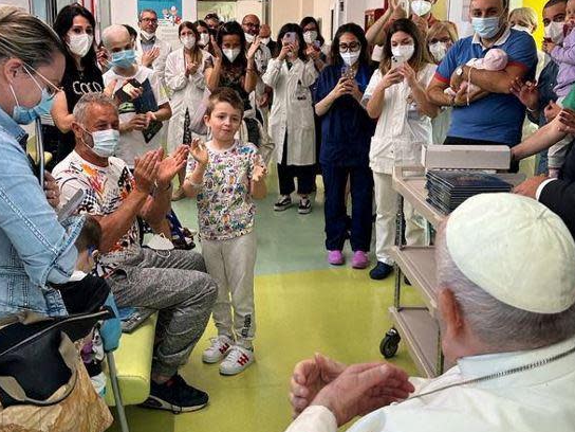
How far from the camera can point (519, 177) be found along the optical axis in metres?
2.62

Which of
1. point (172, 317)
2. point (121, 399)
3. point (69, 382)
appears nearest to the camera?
point (69, 382)

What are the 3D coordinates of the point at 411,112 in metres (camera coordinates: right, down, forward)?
(0.76, -0.63, 4.04)

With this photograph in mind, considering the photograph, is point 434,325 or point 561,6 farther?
point 561,6

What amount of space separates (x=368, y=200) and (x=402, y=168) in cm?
143

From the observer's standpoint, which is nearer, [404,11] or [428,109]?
[428,109]

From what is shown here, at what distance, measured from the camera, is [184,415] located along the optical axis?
2.78 metres

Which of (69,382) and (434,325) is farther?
(434,325)

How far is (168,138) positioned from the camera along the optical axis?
20.8 ft

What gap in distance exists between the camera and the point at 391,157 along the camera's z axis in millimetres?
4076

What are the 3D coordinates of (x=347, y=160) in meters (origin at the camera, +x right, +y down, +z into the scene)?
(0.40, -0.37, 4.41)

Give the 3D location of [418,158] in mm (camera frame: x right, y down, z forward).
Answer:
(804, -356, 4065)

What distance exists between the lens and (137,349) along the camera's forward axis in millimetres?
2463

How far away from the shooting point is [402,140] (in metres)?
4.04

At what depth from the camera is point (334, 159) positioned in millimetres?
4421

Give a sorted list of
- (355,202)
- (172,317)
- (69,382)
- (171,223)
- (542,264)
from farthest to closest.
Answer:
(355,202)
(171,223)
(172,317)
(69,382)
(542,264)

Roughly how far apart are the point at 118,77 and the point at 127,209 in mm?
1903

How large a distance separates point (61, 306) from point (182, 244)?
187 cm

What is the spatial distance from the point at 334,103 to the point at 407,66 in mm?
763

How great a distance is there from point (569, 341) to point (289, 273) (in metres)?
3.39

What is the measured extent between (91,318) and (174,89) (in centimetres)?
454

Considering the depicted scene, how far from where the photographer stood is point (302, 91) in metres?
5.75

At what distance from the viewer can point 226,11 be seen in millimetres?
14068
